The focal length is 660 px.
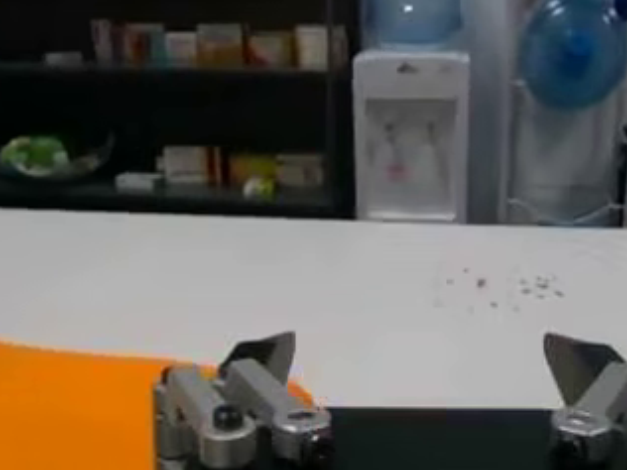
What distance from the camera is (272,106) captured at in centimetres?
209.0

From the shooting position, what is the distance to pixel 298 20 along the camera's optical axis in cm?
199.7

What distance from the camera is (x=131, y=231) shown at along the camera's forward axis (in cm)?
76.2

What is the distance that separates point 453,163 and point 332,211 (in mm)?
387

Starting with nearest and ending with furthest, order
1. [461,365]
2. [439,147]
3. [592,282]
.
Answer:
[461,365] < [592,282] < [439,147]

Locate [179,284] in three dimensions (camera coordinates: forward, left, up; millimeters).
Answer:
(623, 120, -44)

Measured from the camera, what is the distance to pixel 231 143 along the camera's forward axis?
216.7cm

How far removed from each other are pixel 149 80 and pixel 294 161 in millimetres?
564

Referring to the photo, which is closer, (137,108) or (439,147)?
(439,147)

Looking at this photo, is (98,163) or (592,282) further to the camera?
(98,163)

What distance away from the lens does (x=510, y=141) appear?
6.041 feet

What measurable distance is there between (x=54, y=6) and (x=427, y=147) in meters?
1.336

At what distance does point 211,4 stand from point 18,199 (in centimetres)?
83.1

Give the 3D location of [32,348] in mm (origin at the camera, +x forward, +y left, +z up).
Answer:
(496, 197, -79)

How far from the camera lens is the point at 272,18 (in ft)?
6.615

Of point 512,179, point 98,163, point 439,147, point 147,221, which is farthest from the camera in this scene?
point 98,163

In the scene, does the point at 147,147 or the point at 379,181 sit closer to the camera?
the point at 379,181

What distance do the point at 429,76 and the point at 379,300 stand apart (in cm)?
112.5

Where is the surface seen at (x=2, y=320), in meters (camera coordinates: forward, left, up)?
(0.577, 0.253, -0.069)

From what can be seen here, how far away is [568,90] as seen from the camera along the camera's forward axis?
4.869 feet

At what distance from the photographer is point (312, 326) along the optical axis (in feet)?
1.751

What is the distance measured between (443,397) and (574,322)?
148mm

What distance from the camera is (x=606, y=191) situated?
6.229 feet
